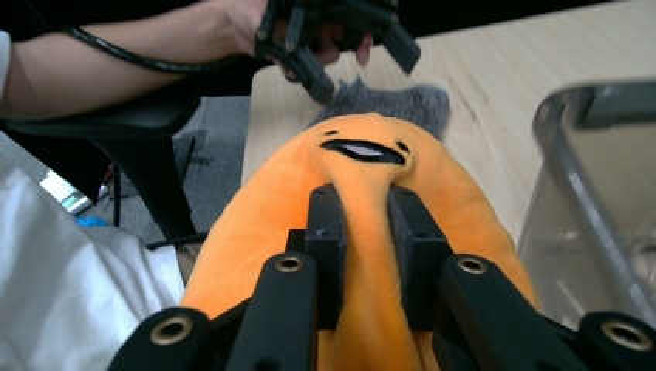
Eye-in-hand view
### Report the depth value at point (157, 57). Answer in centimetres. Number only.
36.0

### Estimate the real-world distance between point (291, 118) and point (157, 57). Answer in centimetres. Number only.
16.1

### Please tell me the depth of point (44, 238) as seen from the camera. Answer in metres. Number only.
0.303

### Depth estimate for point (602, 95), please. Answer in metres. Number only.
0.184

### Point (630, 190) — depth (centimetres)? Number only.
22.9

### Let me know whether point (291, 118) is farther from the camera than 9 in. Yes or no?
yes

